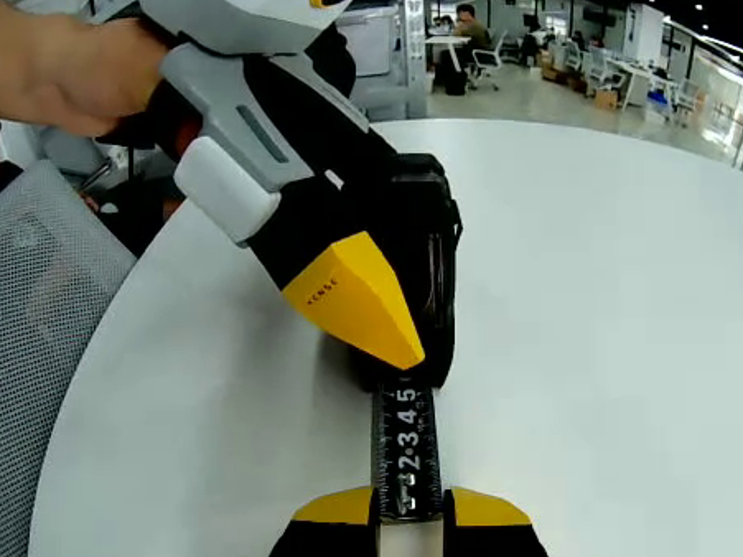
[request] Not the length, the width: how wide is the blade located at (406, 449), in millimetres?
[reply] 20 mm
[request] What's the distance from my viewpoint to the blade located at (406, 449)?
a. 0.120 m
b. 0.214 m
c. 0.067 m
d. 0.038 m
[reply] a. 0.120 m
